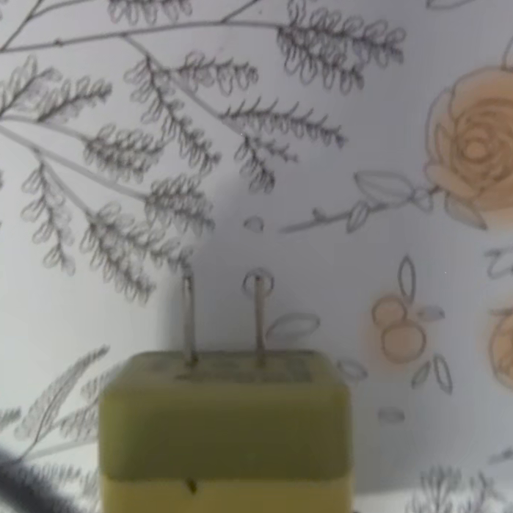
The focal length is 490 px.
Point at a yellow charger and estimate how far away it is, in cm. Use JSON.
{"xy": [223, 429], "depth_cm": 7.6}
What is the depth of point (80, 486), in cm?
11.2
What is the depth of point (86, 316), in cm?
10.9
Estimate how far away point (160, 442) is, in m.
0.076
